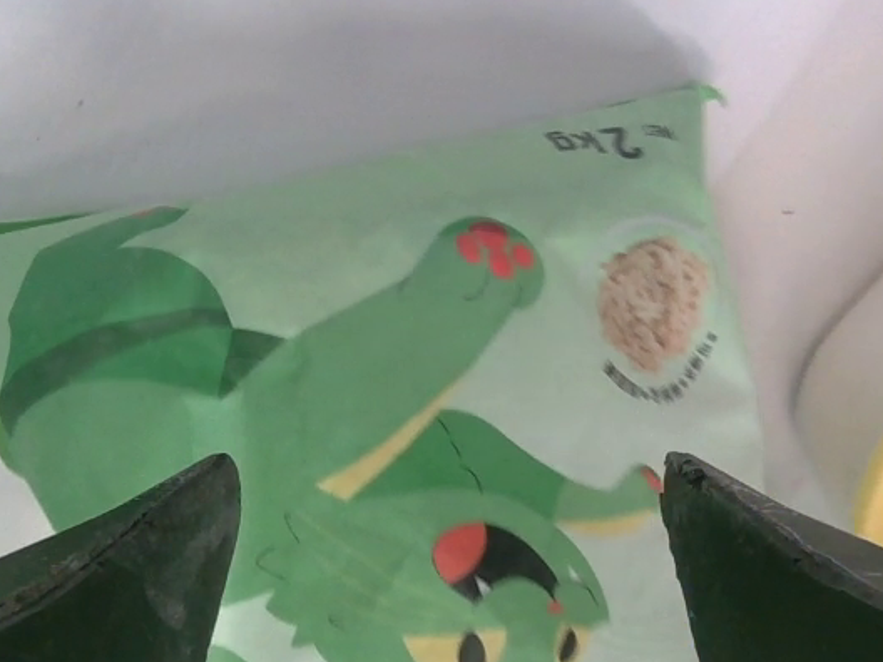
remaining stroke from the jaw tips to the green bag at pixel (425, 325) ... 39 millimeters
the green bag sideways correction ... 6 millimeters to the left
